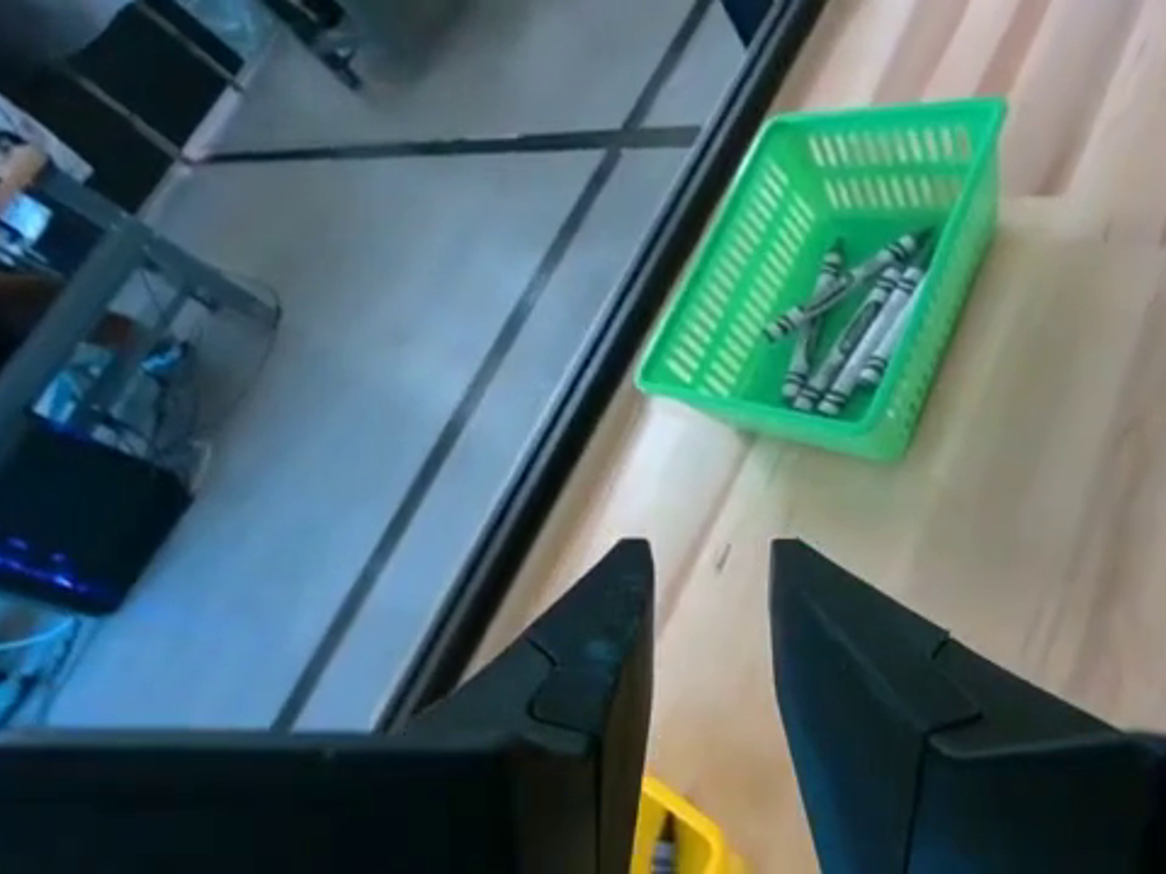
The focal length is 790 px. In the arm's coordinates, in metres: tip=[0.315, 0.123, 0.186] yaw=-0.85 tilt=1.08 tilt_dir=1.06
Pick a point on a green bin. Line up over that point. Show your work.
Green bin: pixel (853, 173)
Going straight down, the gripper lands at: (1015, 818)
Error right in the image ≈ 0.009 m, after correcting for the viewing angle (in raw pixels, the point is left of the landing spot)
Error up in the image ≈ 0.271 m
Image right, in the arm's axes = (cos(yaw), sin(yaw)) = (cos(-0.85), sin(-0.85)) = (0.660, -0.751)
Image up, in the arm's axes = (-sin(yaw), cos(yaw)) = (0.751, 0.660)
Move = error right × image right + error up × image up = 0.009 × (0.660, -0.751) + 0.271 × (0.751, 0.660) = (0.209, 0.172) m
Target = tip + move = (0.315, 0.123) + (0.209, 0.172) = (0.524, 0.295) m
Distance to move = √(0.209² + 0.172²) = 0.271 m
Lined up already (within 0.02 m)? 0.271 ≥ 0.02, so no
